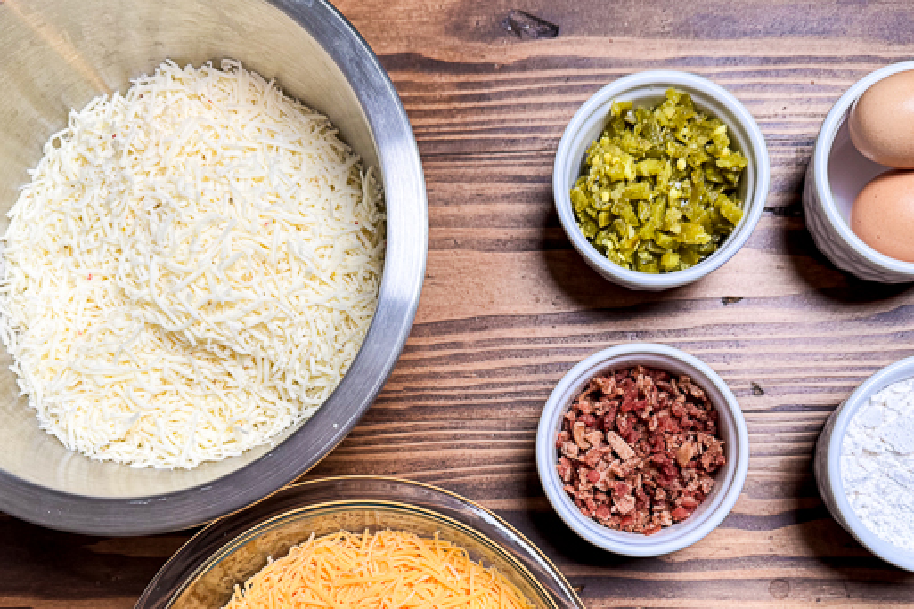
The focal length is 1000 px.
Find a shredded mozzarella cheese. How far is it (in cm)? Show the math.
Location: (187, 267)
Opposite edges: (70, 446), (298, 104)
Span in the image = √((298 − 70)² + (446 − 104)²) = 411 px
Actual span ≈ 15.7 cm
Distance = focal length × actual span ÷ span in the image = 1000 × 15.7 ÷ 411 = 38.2 cm
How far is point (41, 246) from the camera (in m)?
0.392
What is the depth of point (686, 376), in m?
0.405
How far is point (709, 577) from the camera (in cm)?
42.8
